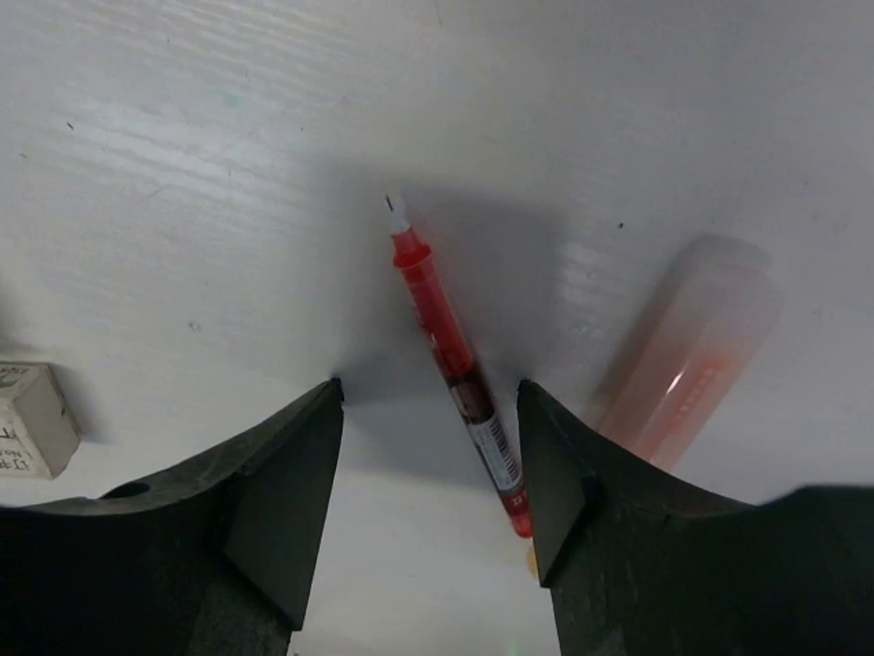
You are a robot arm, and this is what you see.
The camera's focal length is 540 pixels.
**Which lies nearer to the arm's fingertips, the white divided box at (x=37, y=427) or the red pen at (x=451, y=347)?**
The red pen.

